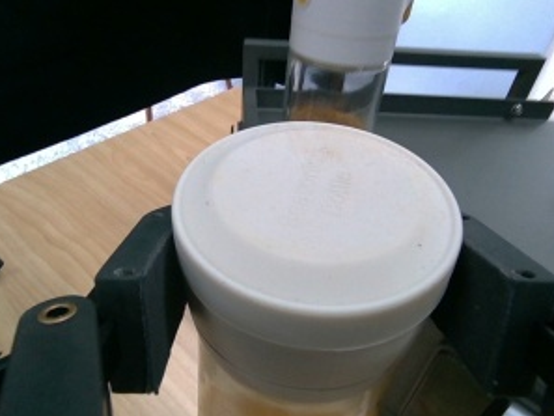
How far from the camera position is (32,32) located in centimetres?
104.1

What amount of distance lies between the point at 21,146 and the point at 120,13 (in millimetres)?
486

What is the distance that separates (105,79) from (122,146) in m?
0.877

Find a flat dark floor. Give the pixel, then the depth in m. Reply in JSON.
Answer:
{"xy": [525, 189], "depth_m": 0.287}

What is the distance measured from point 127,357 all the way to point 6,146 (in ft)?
4.317

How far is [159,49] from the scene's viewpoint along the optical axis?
1329 mm

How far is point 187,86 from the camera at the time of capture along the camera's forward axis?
1.493m

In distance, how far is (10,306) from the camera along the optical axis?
1.085ft

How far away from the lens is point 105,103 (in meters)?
1.294

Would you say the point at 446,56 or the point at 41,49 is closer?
the point at 446,56

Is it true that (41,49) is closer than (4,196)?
No

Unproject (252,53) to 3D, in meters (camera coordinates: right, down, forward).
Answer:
(-0.019, -0.123, 0.321)

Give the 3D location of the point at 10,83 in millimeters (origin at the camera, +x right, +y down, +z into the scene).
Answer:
(-712, -334, 1058)

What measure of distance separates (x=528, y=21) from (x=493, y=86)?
249 millimetres

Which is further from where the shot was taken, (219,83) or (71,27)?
(219,83)

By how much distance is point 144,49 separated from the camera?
1.290m

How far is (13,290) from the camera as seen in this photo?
1.123ft

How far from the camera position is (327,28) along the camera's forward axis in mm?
204
